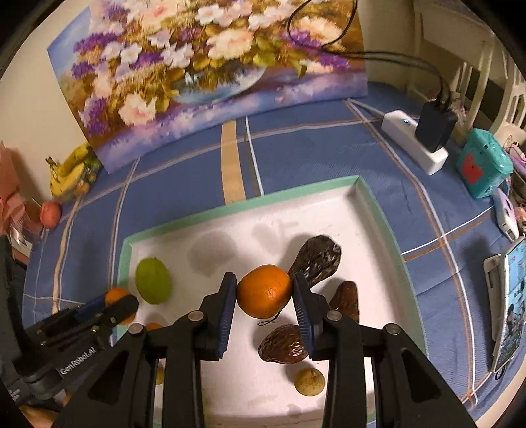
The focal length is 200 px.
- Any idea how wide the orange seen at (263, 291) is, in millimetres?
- 32 mm, roughly.
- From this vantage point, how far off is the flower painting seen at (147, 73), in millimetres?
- Estimated at 230 mm.
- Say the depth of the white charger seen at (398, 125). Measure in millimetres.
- The depth is 223 mm.
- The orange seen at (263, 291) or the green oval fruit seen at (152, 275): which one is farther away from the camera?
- Looks like the green oval fruit.
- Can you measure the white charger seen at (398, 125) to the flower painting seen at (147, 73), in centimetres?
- Around 41.9 cm.
